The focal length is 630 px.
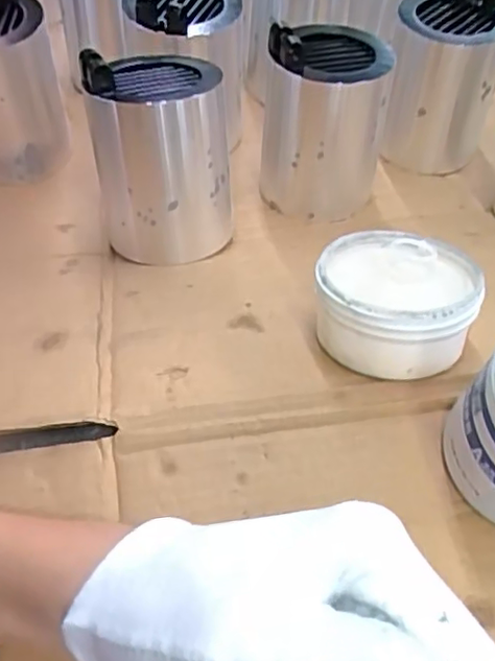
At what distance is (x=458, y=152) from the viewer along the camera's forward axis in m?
0.545

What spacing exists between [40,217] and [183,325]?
0.206 metres

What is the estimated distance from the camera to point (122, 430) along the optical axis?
0.302m

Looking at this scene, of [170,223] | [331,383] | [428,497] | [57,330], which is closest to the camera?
[428,497]

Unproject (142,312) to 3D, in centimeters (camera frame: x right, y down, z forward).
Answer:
(-6.3, -1.0, 38.4)

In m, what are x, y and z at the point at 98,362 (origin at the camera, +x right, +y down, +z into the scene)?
(-0.079, 0.018, 0.338)

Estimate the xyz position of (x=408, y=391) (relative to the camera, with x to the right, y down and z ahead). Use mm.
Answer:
(83, 31, 323)

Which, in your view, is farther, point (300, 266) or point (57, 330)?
point (300, 266)

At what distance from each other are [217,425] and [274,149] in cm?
25.8

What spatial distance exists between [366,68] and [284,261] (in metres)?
0.140

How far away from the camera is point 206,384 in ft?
1.054

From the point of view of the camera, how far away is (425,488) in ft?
0.961

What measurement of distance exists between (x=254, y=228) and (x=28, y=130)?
18.1 cm

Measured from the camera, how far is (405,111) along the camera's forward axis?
1.715 feet

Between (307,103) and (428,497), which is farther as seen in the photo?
(307,103)

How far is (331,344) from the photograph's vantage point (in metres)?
0.327

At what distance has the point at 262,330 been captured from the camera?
1.182ft

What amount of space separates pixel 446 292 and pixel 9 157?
1.186ft

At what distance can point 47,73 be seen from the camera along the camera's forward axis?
1.662 ft

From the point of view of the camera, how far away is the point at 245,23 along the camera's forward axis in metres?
0.575

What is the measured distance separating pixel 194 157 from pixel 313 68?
10.8 cm

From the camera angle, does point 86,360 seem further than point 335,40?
No

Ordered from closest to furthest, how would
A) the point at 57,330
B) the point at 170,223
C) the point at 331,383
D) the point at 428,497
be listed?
the point at 428,497 → the point at 331,383 → the point at 57,330 → the point at 170,223
